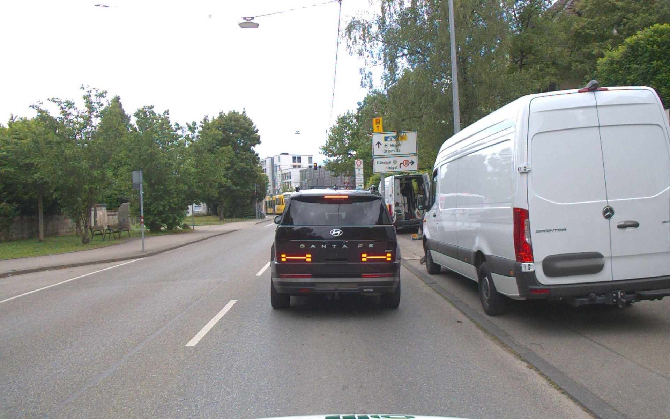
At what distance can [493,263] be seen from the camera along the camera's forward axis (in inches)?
292

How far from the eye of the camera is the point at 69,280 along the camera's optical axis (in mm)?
13328

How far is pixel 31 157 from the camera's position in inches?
1035

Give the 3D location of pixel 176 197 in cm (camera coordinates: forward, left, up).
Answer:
(3463, 1010, 54)

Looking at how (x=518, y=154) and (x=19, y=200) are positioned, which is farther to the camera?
(x=19, y=200)

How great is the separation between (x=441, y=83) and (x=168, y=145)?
19.2 metres

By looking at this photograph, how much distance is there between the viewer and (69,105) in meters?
23.1

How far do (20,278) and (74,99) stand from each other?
10.7m

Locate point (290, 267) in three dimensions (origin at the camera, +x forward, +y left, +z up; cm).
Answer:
(744, 66, -78)

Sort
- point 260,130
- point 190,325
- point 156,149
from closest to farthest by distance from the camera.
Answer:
1. point 190,325
2. point 156,149
3. point 260,130

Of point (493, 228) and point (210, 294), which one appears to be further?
point (210, 294)

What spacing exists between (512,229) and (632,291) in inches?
54.0

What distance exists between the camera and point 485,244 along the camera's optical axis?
749cm

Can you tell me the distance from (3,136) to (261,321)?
964 inches

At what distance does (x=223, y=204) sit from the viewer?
207 ft

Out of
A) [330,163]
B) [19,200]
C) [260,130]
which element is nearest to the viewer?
[19,200]

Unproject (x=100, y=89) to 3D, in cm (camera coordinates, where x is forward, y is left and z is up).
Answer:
(2339, 995, 462)

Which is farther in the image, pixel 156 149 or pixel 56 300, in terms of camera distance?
pixel 156 149

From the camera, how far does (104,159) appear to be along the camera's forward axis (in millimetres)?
24279

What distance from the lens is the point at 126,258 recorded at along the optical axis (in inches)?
762

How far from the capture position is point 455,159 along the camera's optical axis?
946cm

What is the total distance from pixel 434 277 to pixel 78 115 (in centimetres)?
1971

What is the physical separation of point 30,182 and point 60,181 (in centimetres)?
279
